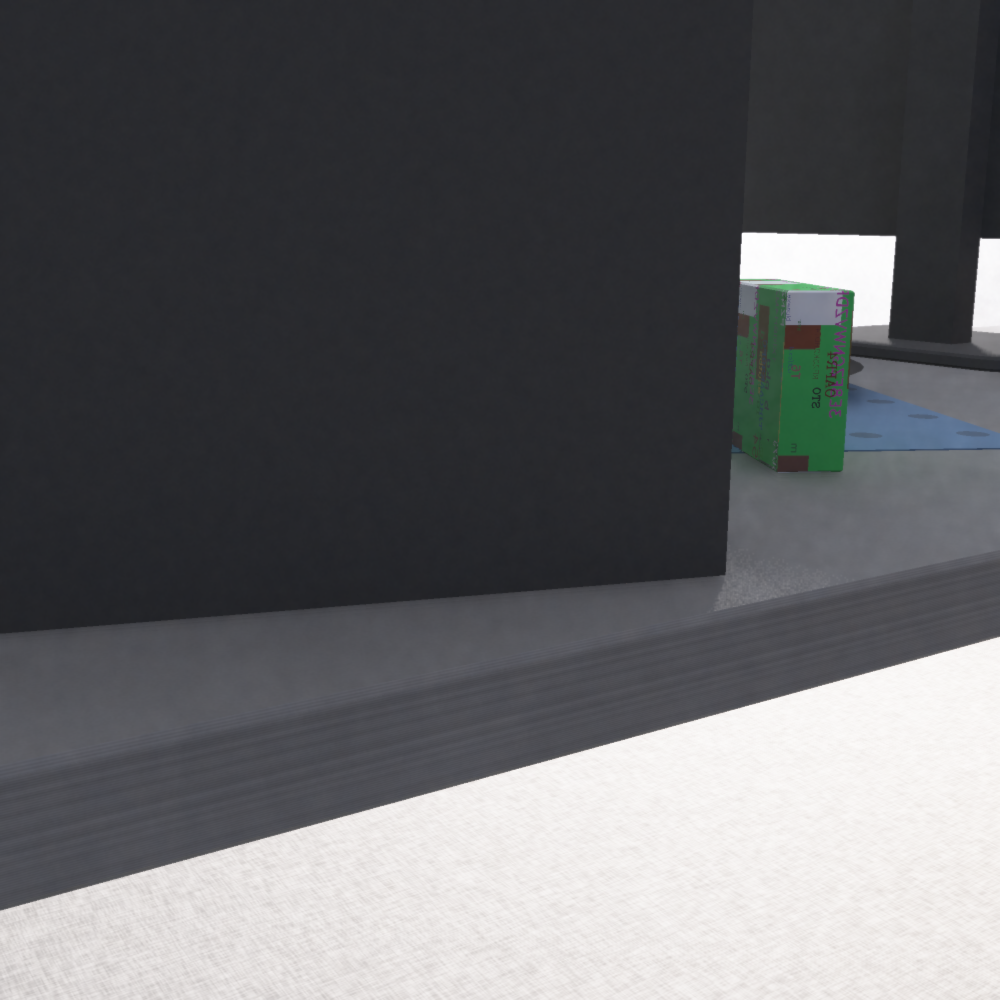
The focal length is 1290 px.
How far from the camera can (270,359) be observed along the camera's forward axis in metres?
0.32

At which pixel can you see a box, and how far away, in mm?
(792, 374), 504 mm

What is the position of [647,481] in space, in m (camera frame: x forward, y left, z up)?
(0.354, -0.041, 0.005)

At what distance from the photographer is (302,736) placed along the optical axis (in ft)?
0.89

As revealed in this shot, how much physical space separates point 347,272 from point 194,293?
0.04 metres

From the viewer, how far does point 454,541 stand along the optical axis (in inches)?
13.43

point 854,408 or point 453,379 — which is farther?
point 854,408

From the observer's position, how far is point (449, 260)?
0.33 m

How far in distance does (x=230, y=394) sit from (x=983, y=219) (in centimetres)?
76.6

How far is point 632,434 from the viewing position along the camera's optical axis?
35.0 centimetres

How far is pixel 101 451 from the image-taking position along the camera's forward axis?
31.0 cm

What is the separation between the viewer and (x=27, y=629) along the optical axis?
1.028 feet

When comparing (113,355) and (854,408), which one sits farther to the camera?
(854,408)

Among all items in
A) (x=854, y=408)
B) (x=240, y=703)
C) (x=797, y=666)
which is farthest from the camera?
(x=854, y=408)

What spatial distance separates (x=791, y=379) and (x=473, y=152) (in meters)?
0.22

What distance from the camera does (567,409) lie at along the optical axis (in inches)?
13.49

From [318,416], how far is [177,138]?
7.4cm

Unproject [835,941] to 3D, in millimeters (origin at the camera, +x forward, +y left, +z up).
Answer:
(1445, -376, -495)
